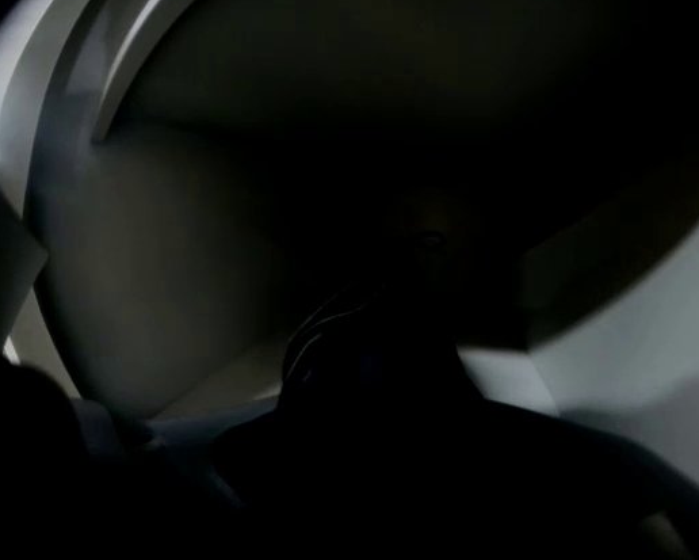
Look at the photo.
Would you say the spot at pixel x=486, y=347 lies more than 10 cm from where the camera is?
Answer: Yes.
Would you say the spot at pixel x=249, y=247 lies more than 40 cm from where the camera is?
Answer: No.
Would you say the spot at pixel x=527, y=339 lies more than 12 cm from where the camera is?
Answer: Yes.
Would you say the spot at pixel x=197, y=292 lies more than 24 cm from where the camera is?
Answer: No.
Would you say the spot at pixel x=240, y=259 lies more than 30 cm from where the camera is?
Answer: No.
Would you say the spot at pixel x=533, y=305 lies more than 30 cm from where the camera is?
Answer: No.
